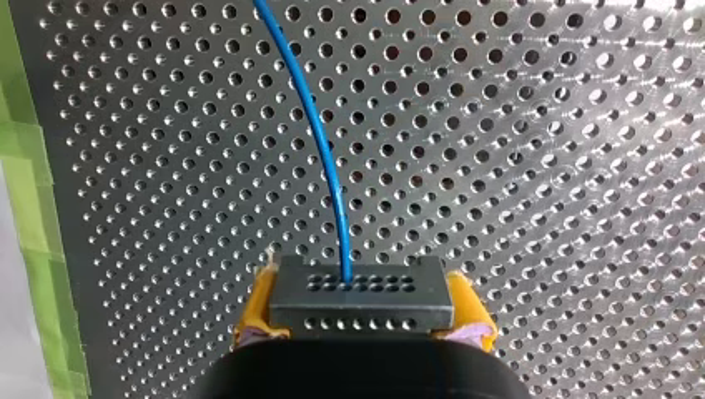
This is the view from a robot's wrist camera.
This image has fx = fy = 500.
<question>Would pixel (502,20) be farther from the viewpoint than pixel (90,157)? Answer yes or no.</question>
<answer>No.</answer>
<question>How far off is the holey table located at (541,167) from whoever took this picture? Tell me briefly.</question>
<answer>31.3 cm.</answer>
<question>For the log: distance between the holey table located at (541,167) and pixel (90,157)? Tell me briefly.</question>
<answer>About 31.6 cm, straight-line.</answer>
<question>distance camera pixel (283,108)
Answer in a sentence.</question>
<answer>The camera is 32.6 cm from pixel (283,108).</answer>
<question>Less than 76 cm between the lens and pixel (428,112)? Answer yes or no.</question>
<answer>Yes.</answer>
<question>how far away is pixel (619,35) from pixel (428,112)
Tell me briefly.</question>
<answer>~11.1 cm</answer>
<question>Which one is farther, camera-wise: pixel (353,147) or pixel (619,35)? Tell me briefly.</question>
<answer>pixel (353,147)</answer>
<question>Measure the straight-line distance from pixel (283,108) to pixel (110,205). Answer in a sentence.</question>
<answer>I get 16.2 cm.</answer>
